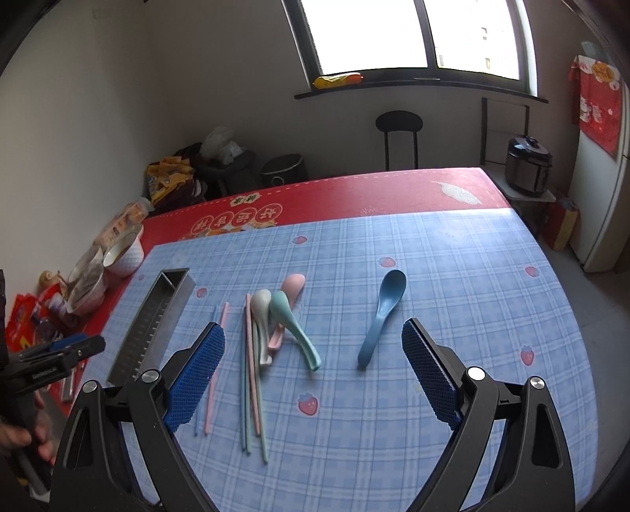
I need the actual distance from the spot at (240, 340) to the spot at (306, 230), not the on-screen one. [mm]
261 millimeters
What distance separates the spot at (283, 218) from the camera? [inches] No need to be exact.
22 inches
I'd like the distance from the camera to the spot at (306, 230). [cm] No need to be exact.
51 centimeters
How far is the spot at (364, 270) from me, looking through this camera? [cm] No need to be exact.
39 centimeters
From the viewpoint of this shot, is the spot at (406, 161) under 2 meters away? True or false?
true
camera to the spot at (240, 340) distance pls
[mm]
350 millimeters
